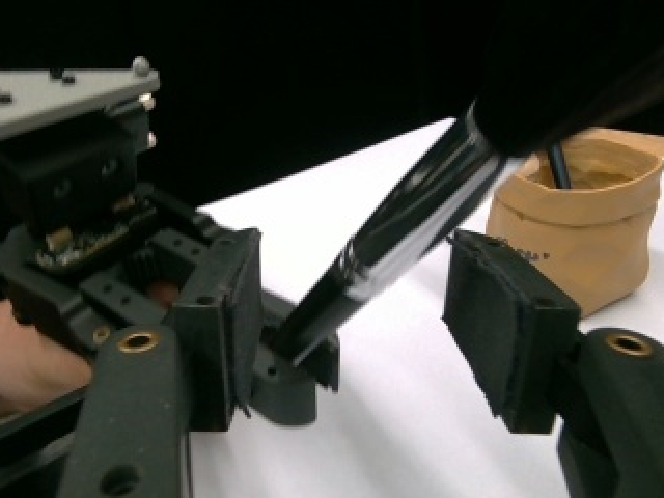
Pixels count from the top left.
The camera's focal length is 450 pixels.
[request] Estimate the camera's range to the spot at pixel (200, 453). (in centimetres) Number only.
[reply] 21.4
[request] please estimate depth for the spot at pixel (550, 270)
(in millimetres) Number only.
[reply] 238
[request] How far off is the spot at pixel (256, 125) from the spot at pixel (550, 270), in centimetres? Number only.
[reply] 94.9
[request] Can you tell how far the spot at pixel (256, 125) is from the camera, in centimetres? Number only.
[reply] 108.4
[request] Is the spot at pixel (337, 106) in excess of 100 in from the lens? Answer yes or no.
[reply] no
